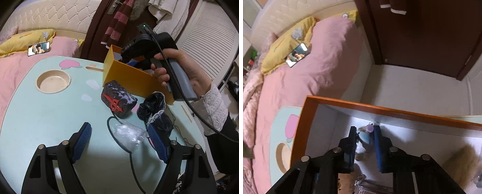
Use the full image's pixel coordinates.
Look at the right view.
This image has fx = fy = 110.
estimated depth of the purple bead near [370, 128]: 11.1 cm
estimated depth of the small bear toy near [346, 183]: 9.6 cm
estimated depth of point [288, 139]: 16.9 cm
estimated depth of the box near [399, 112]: 7.6 cm
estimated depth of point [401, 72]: 81.1 cm
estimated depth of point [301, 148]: 9.2 cm
